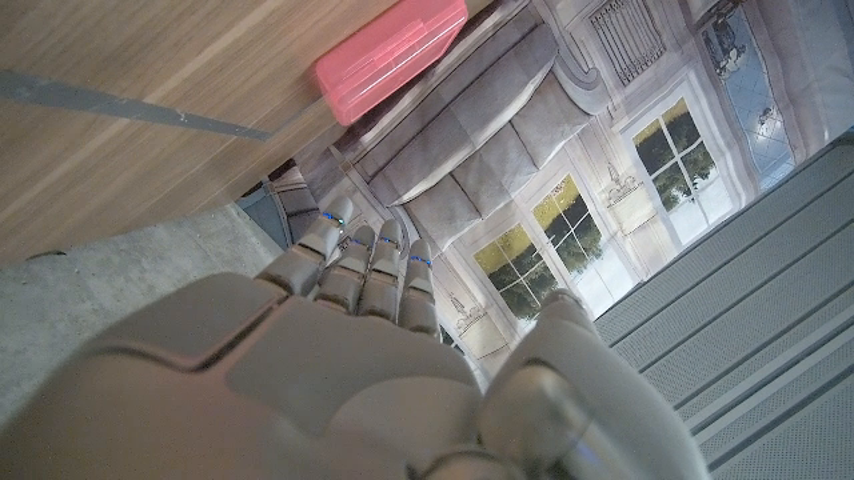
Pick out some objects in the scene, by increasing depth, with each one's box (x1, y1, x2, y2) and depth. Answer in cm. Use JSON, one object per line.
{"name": "pink plastic box", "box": [315, 0, 467, 125], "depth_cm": 35.5}
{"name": "gray perforated metal panel", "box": [614, 176, 854, 369], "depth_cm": 156.6}
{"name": "gray perforated metal panel", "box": [596, 144, 854, 344], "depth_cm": 180.6}

